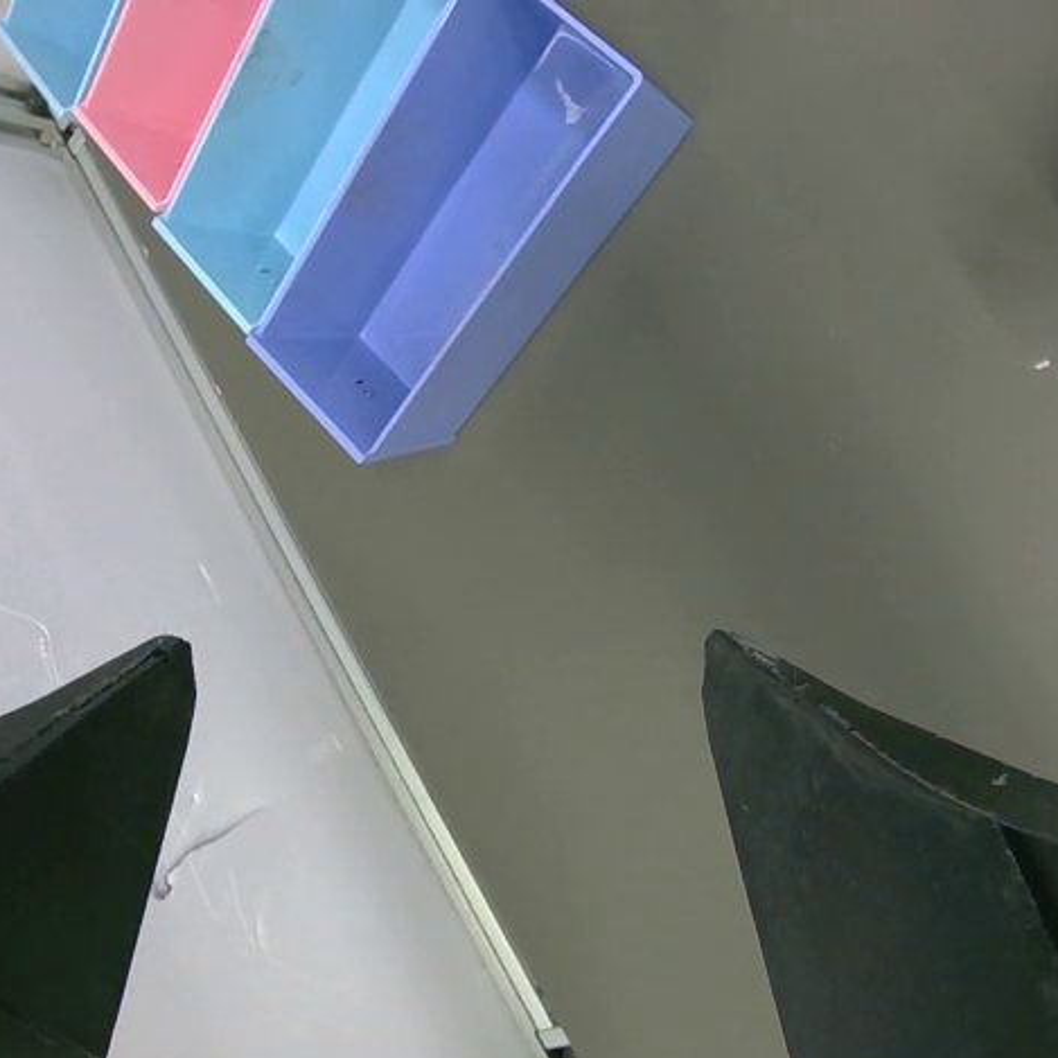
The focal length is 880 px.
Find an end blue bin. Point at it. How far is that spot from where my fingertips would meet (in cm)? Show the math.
Where the fingertips would meet: pixel (443, 656), depth ≈ 14.9 cm
End blue bin: pixel (524, 136), depth ≈ 36.2 cm
Forward = object depth − fingertip depth = 36.2 − 14.9 = 21.3 cm
Right of the fingertips ≈ 3.5 cm
Down from the fingertips ≈ -18.7 cm
Distance = √(forward² + right² + down²) = √(21.3² + 3.5² + (-18.7)²) = 28.6 cm
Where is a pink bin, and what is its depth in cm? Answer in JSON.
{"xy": [172, 55], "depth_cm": 41.4}
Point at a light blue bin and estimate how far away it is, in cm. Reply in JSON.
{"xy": [323, 73], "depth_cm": 38.2}
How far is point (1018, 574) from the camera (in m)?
0.30
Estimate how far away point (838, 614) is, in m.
0.33
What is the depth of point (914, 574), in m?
0.31
